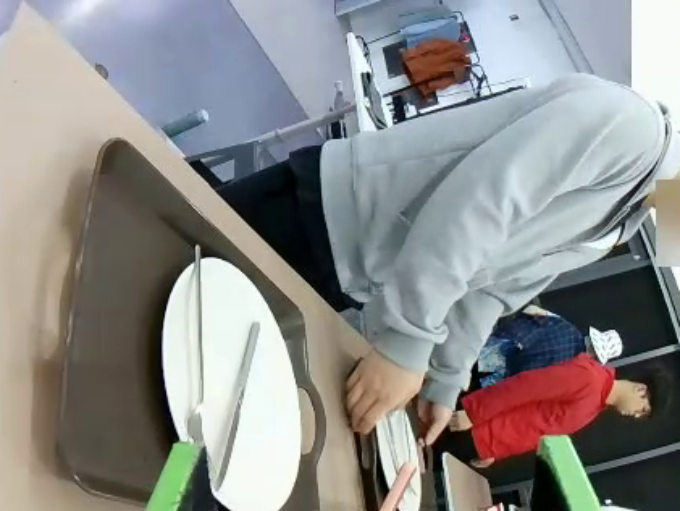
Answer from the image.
Query: How far does the point at x=18, y=232 lie from the point of view of this shot? Answer in inches.
Result: 14.2 inches
Query: Which of the two, the point at x=243, y=481 or the point at x=157, y=63, is further from the camera?
Result: The point at x=157, y=63
Query: I want to know how far the point at x=256, y=338 is from the point at x=159, y=354. Answer in inches.
Result: 6.5 inches
Query: Estimate the real-world distance between the point at x=254, y=303 and the point at x=18, y=232. Answer in inches.
Result: 12.3 inches
